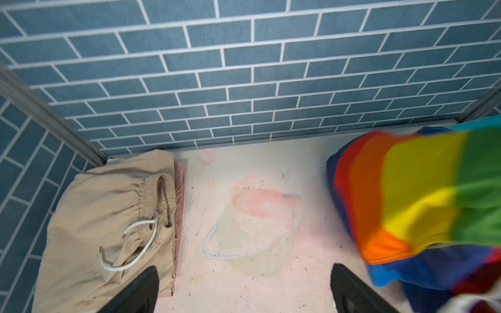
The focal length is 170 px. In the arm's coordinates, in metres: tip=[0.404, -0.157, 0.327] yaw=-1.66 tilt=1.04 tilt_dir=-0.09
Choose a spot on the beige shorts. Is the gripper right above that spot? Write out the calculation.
Beige shorts: pixel (108, 216)
Where the gripper would land: (243, 285)
Gap right in the image: about -0.274 m
Gap up in the image: about 0.112 m
Image right, in the arm's axes = (cos(yaw), sin(yaw)) = (cos(-1.66), sin(-1.66)) = (-0.089, -0.996)
Image up, in the arm's axes = (-sin(yaw), cos(yaw)) = (0.996, -0.089)
Move = gap right * image right + gap up * image up = -0.274 * (-0.089, -0.996) + 0.112 * (0.996, -0.089) = (0.136, 0.263) m
New position = tip + move = (0.404, -0.157) + (0.136, 0.263) = (0.540, 0.106) m
Distance to move = sqrt(0.136^2 + 0.263^2) = 0.296 m
Lined up (within 0.02 m)? 0.296 >= 0.02, so no
